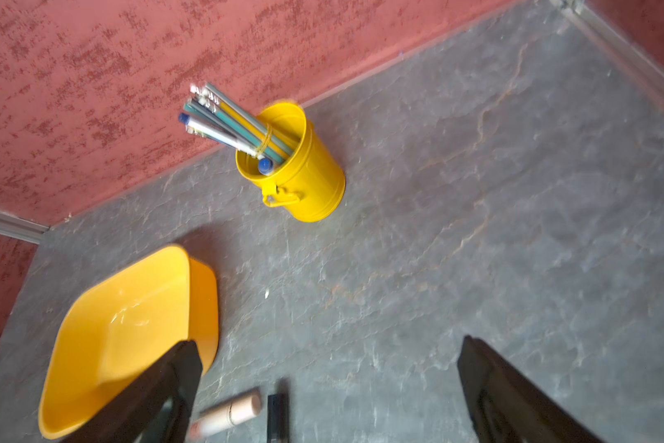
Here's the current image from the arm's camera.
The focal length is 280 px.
the pink tube located at (227, 417) vertical misalignment, end effector frame (cm; count up as positive): -24.1
fingertips to the yellow pen cup located at (299, 176) along approach axis (cm): 21.4
side shift to align with the pink tube located at (227, 417) (cm; positive means right): -10.7
the pink tube located at (227, 417) distance along gripper axis (cm): 10.5
the yellow pen cup located at (299, 176) left-right relation to gripper: left
